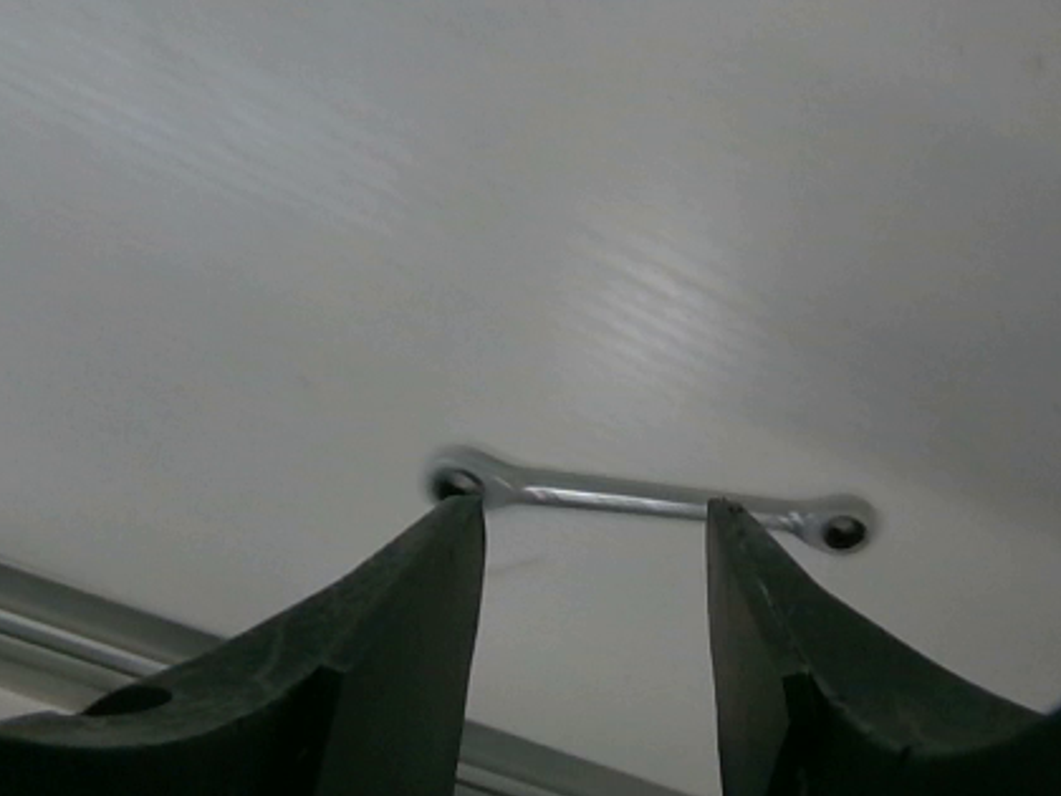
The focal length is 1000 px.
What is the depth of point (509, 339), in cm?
27.8
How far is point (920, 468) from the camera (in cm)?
29.2
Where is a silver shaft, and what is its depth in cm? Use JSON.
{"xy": [839, 521], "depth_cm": 30.1}
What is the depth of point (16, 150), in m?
0.258
